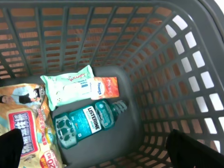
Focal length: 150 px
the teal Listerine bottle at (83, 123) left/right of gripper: left
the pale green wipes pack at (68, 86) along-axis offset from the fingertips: 9.7 inches
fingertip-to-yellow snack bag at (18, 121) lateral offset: left: 5.8 inches
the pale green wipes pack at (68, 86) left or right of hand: left
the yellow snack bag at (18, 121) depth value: 11.6 inches
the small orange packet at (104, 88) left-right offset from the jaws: right: 1.0 inches
